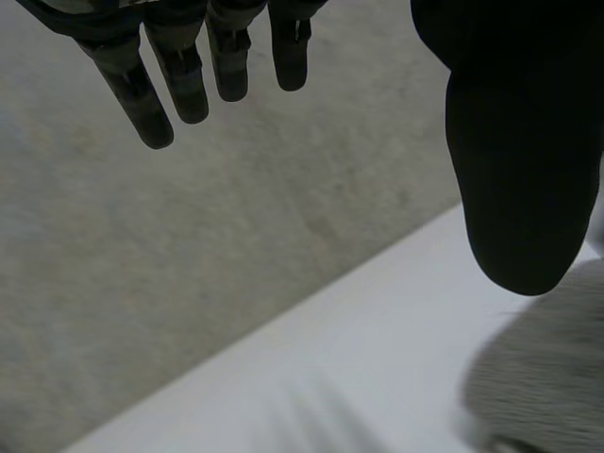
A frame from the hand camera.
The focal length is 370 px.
The picture puts point column 140, row 287 at a depth of 24in.
Comparing point column 99, row 389 and point column 247, row 427, the more distant object is point column 99, row 389.
Point column 351, row 347 lies at roughly 17in from the camera.
